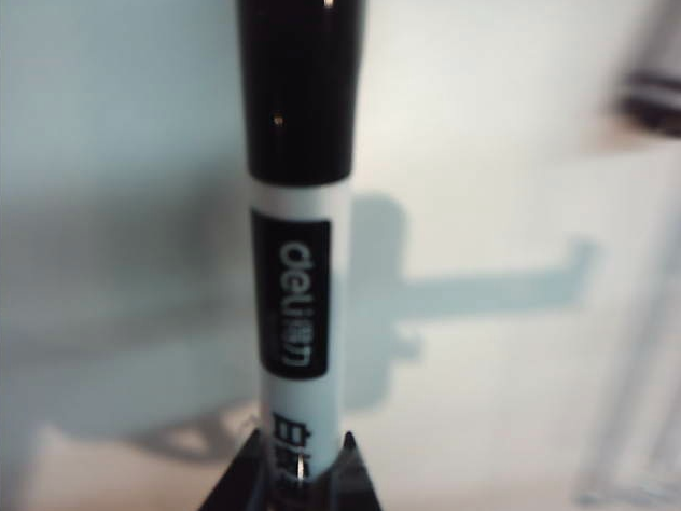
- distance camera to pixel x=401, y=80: 8.8 cm
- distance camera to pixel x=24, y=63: 8.0 cm
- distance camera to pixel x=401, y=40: 8.4 cm
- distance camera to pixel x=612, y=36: 8.8 cm
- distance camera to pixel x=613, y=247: 11.3 cm
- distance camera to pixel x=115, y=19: 7.8 cm
